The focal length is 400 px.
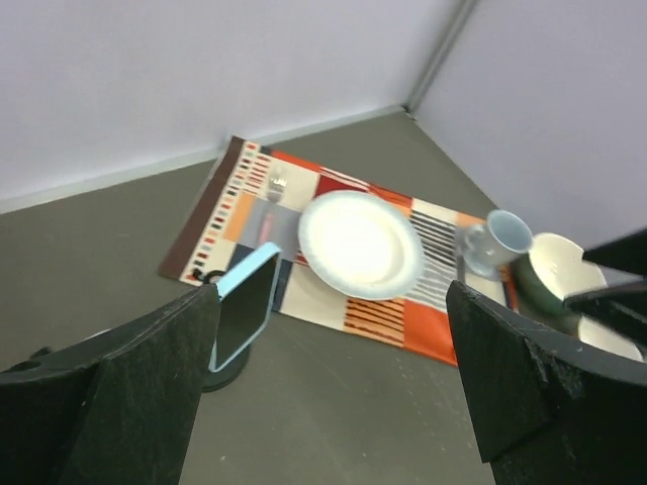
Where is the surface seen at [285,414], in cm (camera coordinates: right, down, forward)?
(-5.3, 21.0, 48.2)

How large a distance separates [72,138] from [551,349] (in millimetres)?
624

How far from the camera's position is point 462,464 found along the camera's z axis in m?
0.51

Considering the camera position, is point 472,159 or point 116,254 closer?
point 116,254

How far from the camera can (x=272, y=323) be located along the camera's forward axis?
0.55 meters

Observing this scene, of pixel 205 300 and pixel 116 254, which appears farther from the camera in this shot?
pixel 116 254

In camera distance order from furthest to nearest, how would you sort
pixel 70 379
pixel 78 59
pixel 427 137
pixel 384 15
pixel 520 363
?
pixel 427 137
pixel 384 15
pixel 78 59
pixel 520 363
pixel 70 379

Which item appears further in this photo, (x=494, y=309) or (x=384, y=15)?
(x=384, y=15)

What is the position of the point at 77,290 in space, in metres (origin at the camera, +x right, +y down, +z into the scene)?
(-0.316, 0.060, 0.492)

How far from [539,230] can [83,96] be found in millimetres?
858

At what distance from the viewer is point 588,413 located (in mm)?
66

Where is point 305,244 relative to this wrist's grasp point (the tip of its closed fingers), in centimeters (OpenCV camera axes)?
(-3.5, -1.8, 44.1)

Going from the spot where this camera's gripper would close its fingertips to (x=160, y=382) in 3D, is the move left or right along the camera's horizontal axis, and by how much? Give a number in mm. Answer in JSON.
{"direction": "left", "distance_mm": 44}

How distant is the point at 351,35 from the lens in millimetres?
699

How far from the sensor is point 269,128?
29.92 inches

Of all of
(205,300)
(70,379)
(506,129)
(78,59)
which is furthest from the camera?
(506,129)

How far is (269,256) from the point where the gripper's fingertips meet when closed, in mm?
153

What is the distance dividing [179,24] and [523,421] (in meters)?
0.58

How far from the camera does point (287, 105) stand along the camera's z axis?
0.74 meters

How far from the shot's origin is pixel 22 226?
1.697ft

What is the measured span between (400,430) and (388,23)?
2.272 ft

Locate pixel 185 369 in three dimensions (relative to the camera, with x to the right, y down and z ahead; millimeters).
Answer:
(-43, 37, 117)

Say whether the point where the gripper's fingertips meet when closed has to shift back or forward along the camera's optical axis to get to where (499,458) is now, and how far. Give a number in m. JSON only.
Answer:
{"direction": "back", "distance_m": 0.047}

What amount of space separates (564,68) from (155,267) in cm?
76.8

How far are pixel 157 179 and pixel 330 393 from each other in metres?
0.42

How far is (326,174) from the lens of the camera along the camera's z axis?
0.73m

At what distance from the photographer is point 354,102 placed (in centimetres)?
85.9
